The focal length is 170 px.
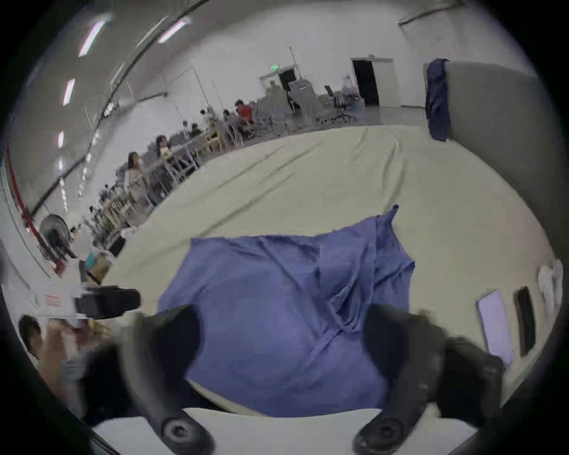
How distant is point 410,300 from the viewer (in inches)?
8.14

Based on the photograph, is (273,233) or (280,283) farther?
(273,233)

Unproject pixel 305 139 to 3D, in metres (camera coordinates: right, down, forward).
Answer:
(0.146, -0.602, 1.047)

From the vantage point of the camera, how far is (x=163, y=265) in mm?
471

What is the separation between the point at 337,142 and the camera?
838mm

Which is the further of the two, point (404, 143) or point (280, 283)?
point (404, 143)

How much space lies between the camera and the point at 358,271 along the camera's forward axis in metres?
0.26

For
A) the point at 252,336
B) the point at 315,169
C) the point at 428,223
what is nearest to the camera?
the point at 252,336

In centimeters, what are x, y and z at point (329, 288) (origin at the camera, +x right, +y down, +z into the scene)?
(7.5, 9.9, 26.0)

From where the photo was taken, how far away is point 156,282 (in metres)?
0.42

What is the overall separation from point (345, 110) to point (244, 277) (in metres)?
6.29

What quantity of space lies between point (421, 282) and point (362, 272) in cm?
11.4

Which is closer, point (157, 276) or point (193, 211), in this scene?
point (157, 276)

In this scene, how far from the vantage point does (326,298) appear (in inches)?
9.92

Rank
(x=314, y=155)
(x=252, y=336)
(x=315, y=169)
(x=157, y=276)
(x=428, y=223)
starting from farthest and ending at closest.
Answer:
(x=314, y=155)
(x=315, y=169)
(x=157, y=276)
(x=428, y=223)
(x=252, y=336)

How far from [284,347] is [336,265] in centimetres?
16.4

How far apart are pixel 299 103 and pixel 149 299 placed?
3.07m

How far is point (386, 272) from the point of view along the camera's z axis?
24.6cm

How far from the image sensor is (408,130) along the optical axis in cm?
81.3

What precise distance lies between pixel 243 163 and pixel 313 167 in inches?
20.70

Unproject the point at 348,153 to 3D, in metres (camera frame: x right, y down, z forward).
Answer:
(0.289, -0.337, 0.679)

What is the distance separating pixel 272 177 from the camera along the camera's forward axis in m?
0.69

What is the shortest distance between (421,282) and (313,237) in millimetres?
240
